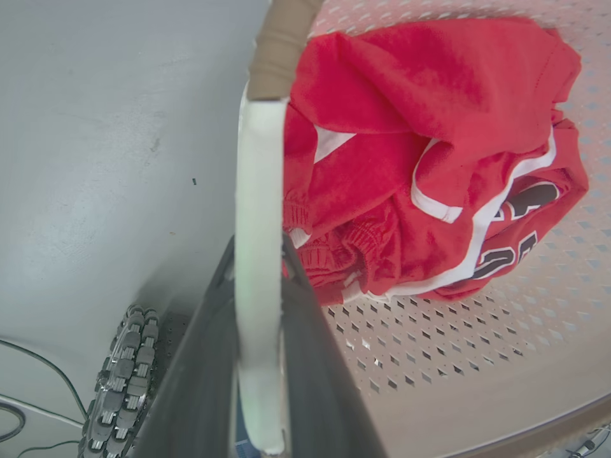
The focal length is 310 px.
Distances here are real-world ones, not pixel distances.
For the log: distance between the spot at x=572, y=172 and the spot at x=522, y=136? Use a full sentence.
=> The distance of the spot at x=572, y=172 from the spot at x=522, y=136 is about 70 millimetres.
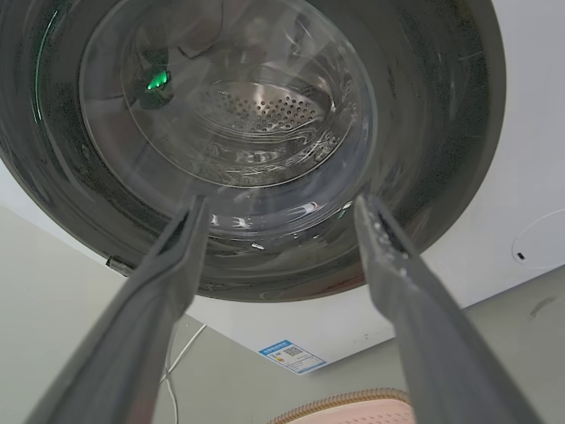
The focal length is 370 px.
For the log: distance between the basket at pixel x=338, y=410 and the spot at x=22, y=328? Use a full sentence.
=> The distance of the basket at pixel x=338, y=410 from the spot at x=22, y=328 is about 1140 millimetres.
